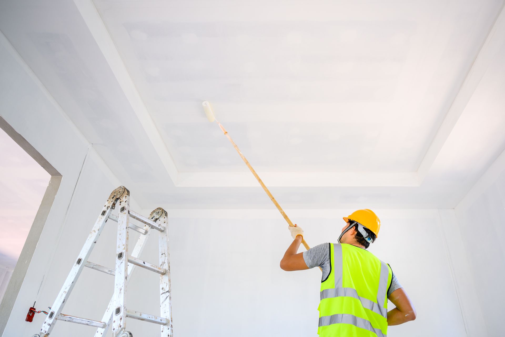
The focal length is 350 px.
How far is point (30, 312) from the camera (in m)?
2.771
